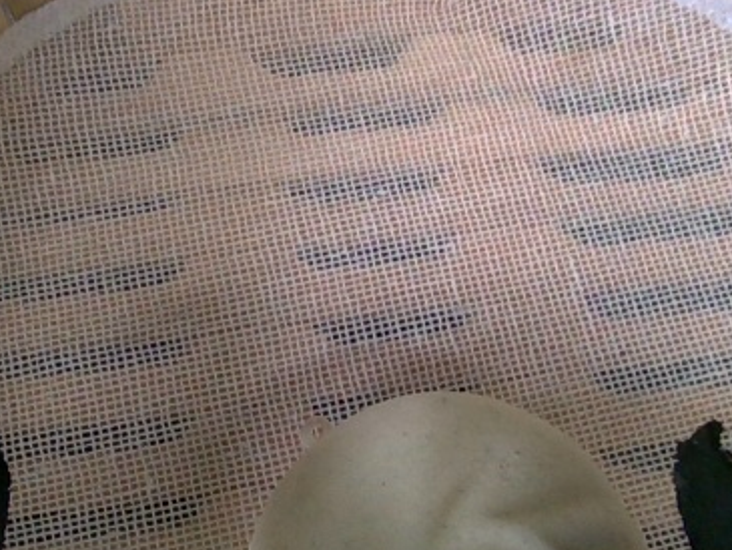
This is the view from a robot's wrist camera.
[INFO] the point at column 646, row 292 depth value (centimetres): 15.1
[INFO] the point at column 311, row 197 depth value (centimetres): 14.6
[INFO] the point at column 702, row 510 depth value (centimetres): 9.9
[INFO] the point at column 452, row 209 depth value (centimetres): 15.0
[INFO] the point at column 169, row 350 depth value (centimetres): 13.2
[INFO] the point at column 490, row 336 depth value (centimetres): 14.3
